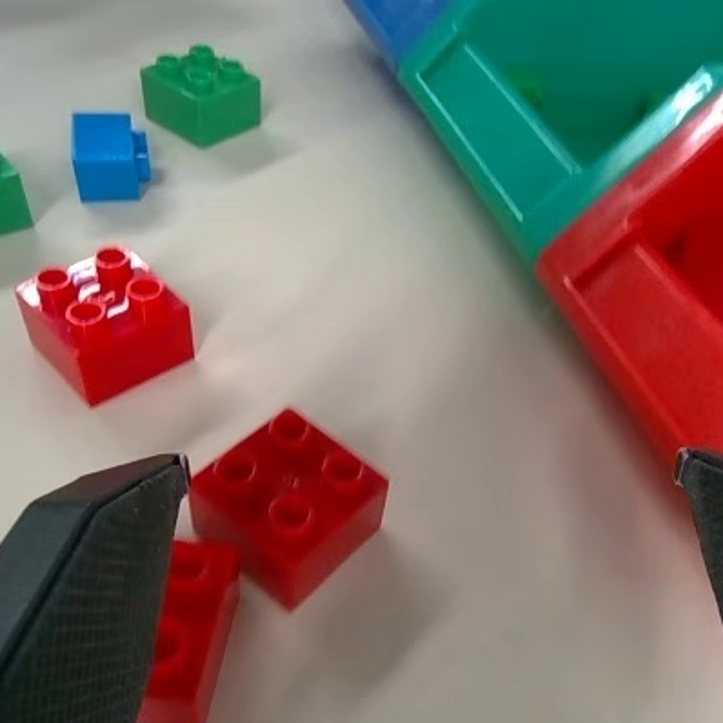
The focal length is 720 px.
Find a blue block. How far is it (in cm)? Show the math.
Pixel: (109, 153)
Edges: (73, 157), (148, 157)
Size in pixels = 148 - 73 = 75 px
Physical size ≈ 2.3 cm
Depth = focal length * physical size / size in pixels = 720 * 2.3 / 75 = 22.1 cm
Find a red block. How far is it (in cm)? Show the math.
Pixel: (298, 504)
Edges: (229, 453), (349, 555)
Size in pixels = sqrt((349 - 229)^2 + (555 - 453)^2) = 157 px
Physical size ≈ 3.4 cm
Depth = focal length * physical size / size in pixels = 720 * 3.4 / 157 = 15.6 cm
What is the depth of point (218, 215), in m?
0.24
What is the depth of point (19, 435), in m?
0.17
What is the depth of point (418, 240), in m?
0.25
